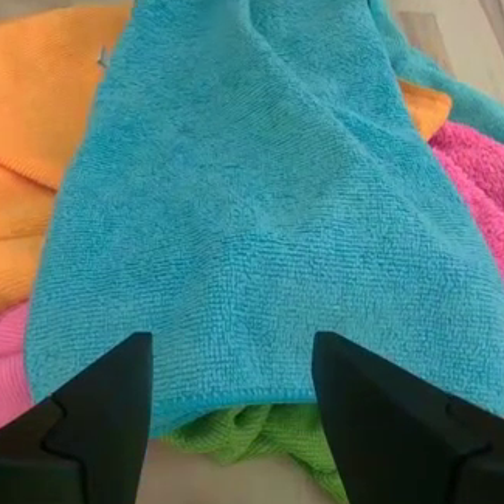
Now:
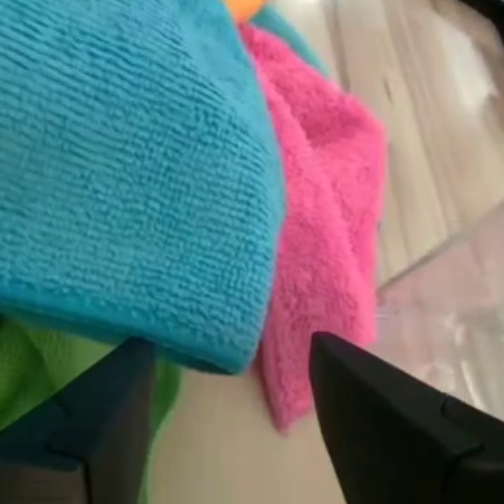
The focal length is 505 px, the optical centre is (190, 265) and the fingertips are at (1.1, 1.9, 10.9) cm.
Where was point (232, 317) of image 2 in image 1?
[492, 396]
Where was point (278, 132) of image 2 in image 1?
[487, 225]
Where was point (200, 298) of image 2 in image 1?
[471, 390]
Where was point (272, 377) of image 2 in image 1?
out of view
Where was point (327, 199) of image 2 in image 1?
out of view
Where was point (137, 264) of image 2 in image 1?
[429, 373]
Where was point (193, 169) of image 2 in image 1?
[450, 309]
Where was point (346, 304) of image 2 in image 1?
out of view
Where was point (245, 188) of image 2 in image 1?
[485, 313]
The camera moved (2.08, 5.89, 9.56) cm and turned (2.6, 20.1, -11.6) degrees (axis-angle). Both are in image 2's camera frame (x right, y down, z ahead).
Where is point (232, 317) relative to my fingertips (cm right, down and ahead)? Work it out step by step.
Same point in image 1: (492, 396)
Lens distortion: small
Corrected for the turn = (492, 396) rotated by (-2.6, -20.1, 11.6) degrees = (260, 439)
Disparity in y = 439 - 317 = 122 px
Pixels from centre = 439 - 265 = 174 px
Depth = (focal length × move down - pixels from centre × move ahead) / disparity = (505 × 5.89 - 174 × 9.56) / 122 = (2974.45 - 1663.44) / 122 = 1311.01 / 122 = 10.7 cm
Right of the camera = (x - centre x) × depth / focal length = (232 - 190) × 10.7 / 505 = 0.9 cm
Down from the camera = (y - centre y) × depth / focal length = (317 - 265) × 10.7 / 505 = 1.1 cm
Offset = (right, down, depth) - fingertips = (0.9, 1.1, 10.7) - (1.1, 1.9, 10.9) = (-0.2, -0.8, -0.2) cm
Between the fingers? yes
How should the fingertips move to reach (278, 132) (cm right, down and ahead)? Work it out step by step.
Same point in image 1: (487, 225)
Lens distortion: small
Corrected for the turn = (487, 225) rotated by (-2.6, -20.1, 11.6) degrees = (283, 288)
Disparity in y = 288 - 132 = 156 px
Pixels from centre = 288 - 265 = 23 px
Depth = (focal length × move down - pixels from centre × move ahead) / disparity = (505 × 5.89 - 23 × 9.56) / 156 = (2974.45 - 219.88) / 156 = 2754.57 / 156 = 17.7 cm
Right of the camera = (x - centre x) × depth / focal length = (278 - 190) × 17.7 / 505 = 3.1 cm
Down from the camera = (y - centre y) × depth / focal length = (132 - 265) × 17.7 / 505 = -4.7 cm
Offset = (right, down, depth) - fingertips = (3.1, -4.7, 17.7) - (1.1, 1.9, 10.9) = (2.0, -6.6, 6.8) cm
Between the fingers? no
